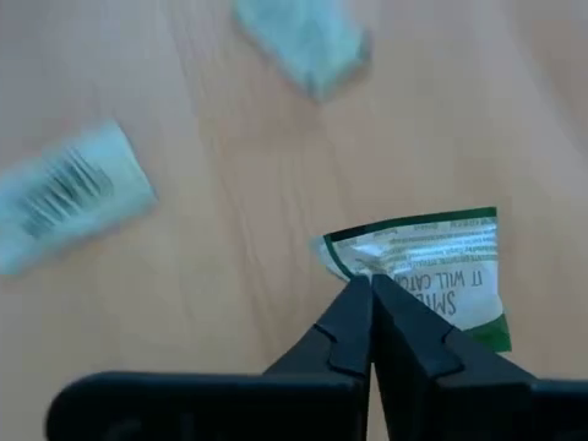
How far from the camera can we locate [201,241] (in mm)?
148

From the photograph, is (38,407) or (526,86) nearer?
(38,407)

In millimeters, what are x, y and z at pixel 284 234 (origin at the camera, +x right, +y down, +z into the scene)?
(-3, 5, 148)

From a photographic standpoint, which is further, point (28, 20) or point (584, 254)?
point (28, 20)

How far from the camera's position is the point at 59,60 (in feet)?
0.553

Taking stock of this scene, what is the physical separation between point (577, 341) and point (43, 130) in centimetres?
21.7

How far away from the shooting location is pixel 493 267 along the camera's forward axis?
5.62 inches

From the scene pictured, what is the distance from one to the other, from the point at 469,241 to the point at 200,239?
0.330ft

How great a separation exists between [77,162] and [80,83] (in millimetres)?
35

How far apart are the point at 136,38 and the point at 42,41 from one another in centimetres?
3.9

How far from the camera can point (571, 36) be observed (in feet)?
0.550

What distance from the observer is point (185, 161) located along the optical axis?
0.156 meters

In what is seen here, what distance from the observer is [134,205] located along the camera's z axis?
0.498 ft

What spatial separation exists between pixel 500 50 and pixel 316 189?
0.337 ft

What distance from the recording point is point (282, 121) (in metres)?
0.160

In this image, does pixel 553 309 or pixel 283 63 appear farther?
pixel 283 63

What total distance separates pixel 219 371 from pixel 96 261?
6.0 cm

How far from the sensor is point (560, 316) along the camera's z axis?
138 millimetres

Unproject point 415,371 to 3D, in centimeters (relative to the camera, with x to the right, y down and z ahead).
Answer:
(1.9, 2.4, 6.1)

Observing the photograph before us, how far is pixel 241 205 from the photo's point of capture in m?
0.152

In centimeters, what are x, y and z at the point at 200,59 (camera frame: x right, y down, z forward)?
(-3.9, -6.7, 16.8)
